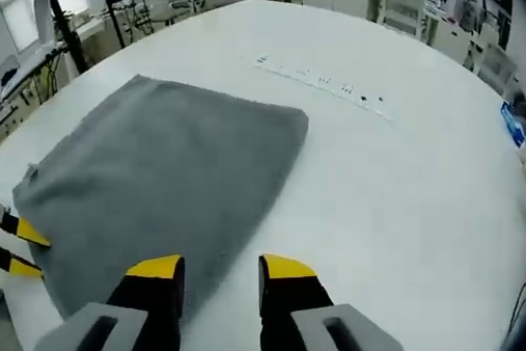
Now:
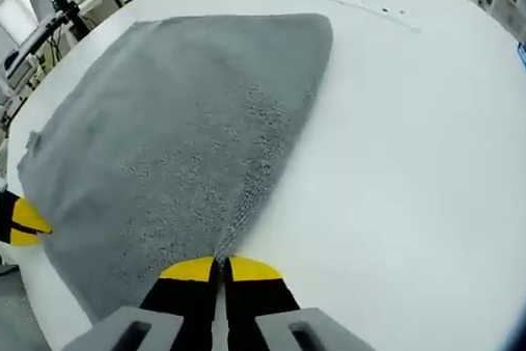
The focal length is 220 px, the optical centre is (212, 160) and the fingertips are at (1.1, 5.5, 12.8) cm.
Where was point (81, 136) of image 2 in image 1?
[75, 183]
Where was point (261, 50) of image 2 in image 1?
[241, 138]
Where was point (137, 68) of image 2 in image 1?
[131, 131]
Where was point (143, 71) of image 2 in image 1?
[137, 136]
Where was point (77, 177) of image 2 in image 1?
[69, 217]
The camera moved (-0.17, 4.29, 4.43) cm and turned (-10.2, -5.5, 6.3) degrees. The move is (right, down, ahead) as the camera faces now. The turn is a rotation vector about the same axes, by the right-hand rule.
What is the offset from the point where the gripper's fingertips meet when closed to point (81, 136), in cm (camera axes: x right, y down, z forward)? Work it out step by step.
In image 1: (75, 183)
Lens distortion: too large to triangulate
Depth: about 21.4 cm
Right of the camera: about -14.8 cm
Down from the camera: about -2.7 cm
From the fingertips = (right, down, depth) - fingertips = (-14.8, -2.7, 21.4) - (1.1, 5.5, 12.8) = (-15.9, -8.2, 8.6) cm
Would the fingertips close on that exact spot? no
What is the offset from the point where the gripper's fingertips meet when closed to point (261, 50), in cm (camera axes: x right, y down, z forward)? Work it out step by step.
In image 1: (241, 138)
Lens distortion: too large to triangulate
Depth: about 17.9 cm
Right of the camera: about 4.5 cm
Down from the camera: about -10.1 cm
From the fingertips = (right, down, depth) - fingertips = (4.5, -10.1, 17.9) - (1.1, 5.5, 12.8) = (3.4, -15.6, 5.1) cm
Would the fingertips close on that exact spot? no
